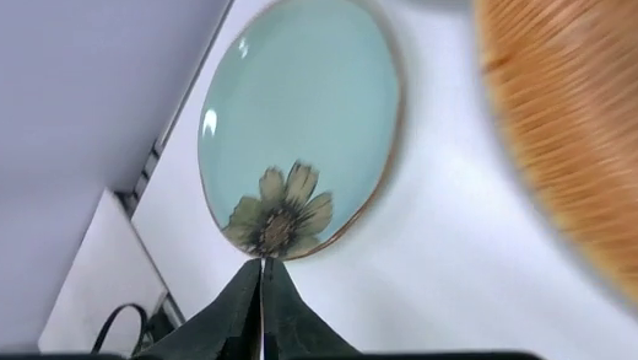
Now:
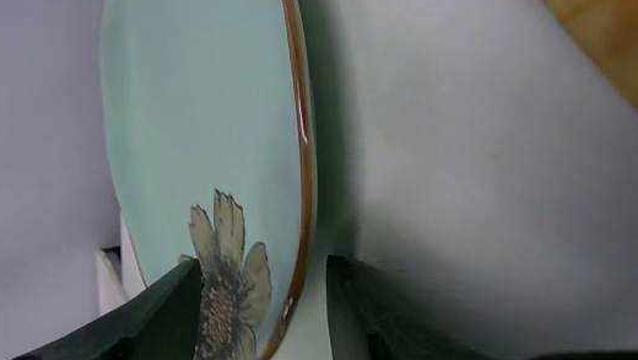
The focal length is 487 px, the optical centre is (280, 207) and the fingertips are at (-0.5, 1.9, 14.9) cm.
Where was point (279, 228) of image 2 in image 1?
[349, 188]
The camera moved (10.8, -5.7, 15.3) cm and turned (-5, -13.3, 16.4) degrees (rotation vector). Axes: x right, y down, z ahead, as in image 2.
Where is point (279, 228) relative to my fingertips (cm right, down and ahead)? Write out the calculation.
Same point in image 1: (349, 188)
Lens distortion: small
Corrected for the turn = (349, 188) rotated by (5, 13.3, -16.4) degrees = (455, 106)
Disparity in x = 455 - 279 = 176 px
Pixels from centre = 455 - 280 = 175 px
Depth = (focal length · move right - pixels from centre · move ahead) / disparity = (487 · 10.8 - 175 · 15.3) / 176 = (5259.6 - 2677.5) / 176 = 2582.1 / 176 = 14.7 cm
Right of the camera = (x - centre x) · depth / focal length = (279 - 280) · 14.7 / 487 = 0.0 cm
Down from the camera = (y - centre y) · depth / focal length = (228 - 207) · 14.7 / 487 = 0.6 cm
From the fingertips = (right, down, depth) - fingertips = (0.0, 0.6, 14.7) - (-0.5, 1.9, 14.9) = (0.5, -1.3, -0.2) cm
Would closing now pinch that exact spot? maybe
